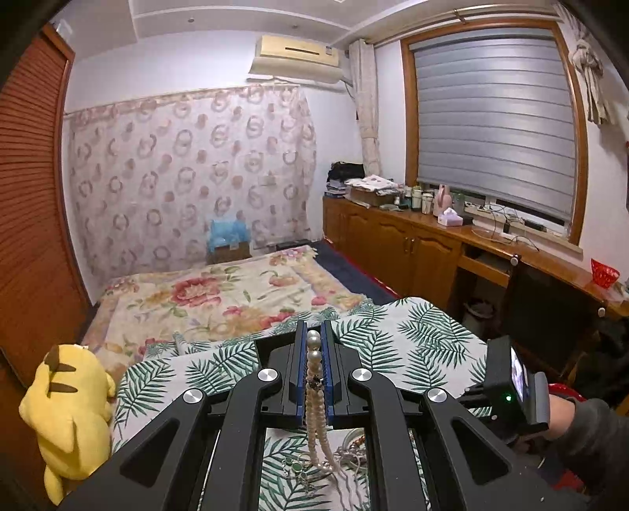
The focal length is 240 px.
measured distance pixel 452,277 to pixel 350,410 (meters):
1.5
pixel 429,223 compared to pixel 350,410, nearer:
pixel 350,410
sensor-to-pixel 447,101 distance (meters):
1.4
